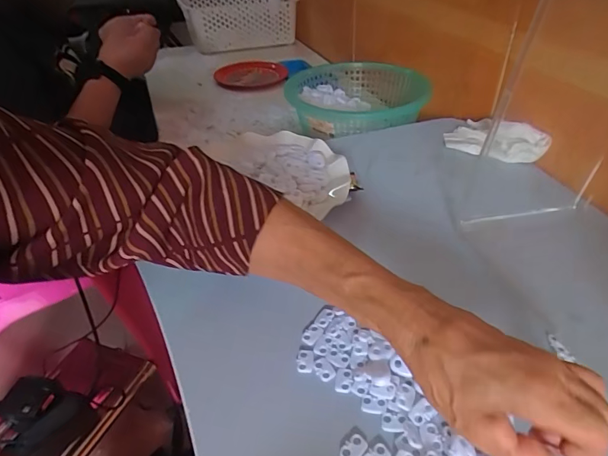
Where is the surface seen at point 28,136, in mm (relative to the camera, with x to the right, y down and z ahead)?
(-147, -49, 234)

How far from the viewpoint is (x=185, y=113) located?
891 millimetres

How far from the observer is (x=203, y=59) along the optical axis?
1156 mm

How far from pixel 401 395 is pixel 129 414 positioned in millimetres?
956

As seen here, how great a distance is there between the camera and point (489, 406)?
0.211 meters

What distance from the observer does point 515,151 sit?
1.679ft

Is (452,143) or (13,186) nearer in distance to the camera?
(13,186)

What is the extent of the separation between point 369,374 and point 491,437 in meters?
0.099

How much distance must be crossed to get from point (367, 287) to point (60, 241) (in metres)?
0.188

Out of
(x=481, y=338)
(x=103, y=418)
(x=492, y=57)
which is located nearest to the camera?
(x=481, y=338)

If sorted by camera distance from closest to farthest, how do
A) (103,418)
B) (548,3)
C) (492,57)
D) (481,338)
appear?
1. (481,338)
2. (548,3)
3. (492,57)
4. (103,418)

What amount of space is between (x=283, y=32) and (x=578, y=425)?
4.072 ft

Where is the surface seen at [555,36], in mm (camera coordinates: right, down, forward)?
(217, -166, 335)

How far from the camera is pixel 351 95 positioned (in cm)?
80.6

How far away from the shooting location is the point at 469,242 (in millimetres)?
406

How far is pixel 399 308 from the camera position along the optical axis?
247mm

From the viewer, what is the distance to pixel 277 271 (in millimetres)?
302

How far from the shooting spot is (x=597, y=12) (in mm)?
325

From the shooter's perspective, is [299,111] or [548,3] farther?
[299,111]

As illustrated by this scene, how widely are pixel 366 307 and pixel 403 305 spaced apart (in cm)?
2.4

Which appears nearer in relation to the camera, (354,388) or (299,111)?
(354,388)

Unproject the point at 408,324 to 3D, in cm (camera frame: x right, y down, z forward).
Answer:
(6.2, 5.7, 23.8)

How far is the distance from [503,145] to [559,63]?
0.147 m
